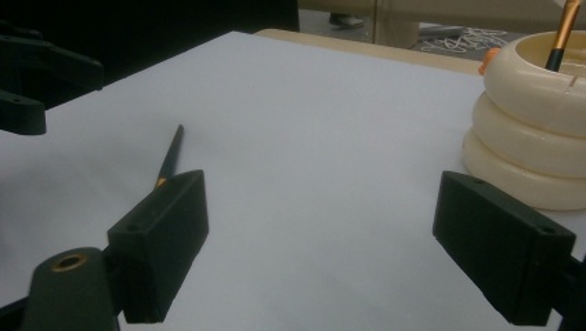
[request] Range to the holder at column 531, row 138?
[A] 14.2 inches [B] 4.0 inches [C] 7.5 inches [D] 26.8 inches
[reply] C
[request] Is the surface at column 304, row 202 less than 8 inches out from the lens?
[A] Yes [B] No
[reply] B
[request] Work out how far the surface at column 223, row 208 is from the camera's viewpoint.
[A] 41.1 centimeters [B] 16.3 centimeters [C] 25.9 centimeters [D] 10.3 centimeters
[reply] C
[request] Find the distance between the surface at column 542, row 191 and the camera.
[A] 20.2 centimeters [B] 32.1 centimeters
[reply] A
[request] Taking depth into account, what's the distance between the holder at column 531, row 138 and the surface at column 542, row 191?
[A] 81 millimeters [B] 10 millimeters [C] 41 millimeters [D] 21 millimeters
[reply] C
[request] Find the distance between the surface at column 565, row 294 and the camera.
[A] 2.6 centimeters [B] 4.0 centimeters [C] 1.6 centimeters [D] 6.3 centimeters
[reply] D
